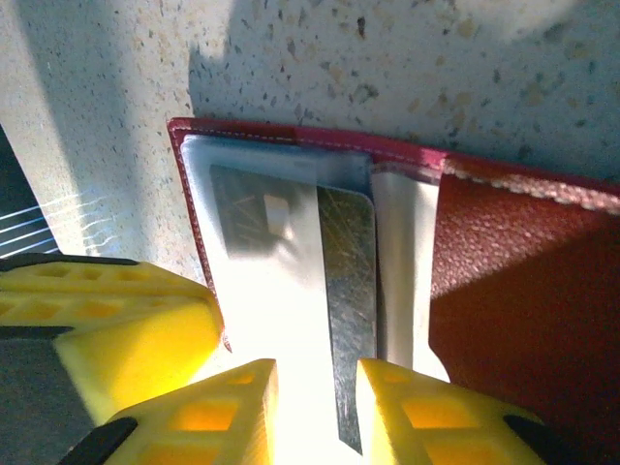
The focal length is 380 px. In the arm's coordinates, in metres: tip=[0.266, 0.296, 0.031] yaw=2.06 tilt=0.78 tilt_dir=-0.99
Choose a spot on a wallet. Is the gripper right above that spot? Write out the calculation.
Wallet: at (498, 254)
Spot straight below the gripper: (347, 351)
Gap right in the image ≈ 0.028 m
Gap up in the image ≈ 0.043 m
Image right, in the arm's axes = (cos(yaw), sin(yaw)) = (cos(2.06), sin(2.06)) = (-0.470, 0.883)
Image up, in the arm's axes = (-sin(yaw), cos(yaw)) = (-0.883, -0.470)
Move = gap right * image right + gap up * image up = 0.028 * (-0.470, 0.883) + 0.043 * (-0.883, -0.470) = (-0.051, 0.005) m
Target = tip + move = (0.266, 0.296) + (-0.051, 0.005) = (0.215, 0.301) m
Distance to move = sqrt((-0.051)^2 + 0.005^2) = 0.051 m
Lined up (within 0.02 m)? 0.051 >= 0.02, so no
